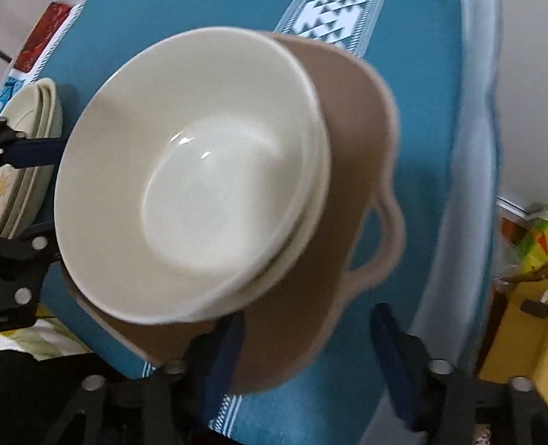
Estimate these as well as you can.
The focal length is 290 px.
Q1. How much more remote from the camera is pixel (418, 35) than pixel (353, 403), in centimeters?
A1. 2.6 cm

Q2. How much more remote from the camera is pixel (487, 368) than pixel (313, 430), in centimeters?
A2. 40.4 cm

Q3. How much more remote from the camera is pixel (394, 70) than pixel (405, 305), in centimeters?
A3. 2.3 cm

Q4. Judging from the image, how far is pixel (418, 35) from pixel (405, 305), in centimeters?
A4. 18.5 cm

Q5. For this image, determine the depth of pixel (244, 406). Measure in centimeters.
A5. 14.5 cm

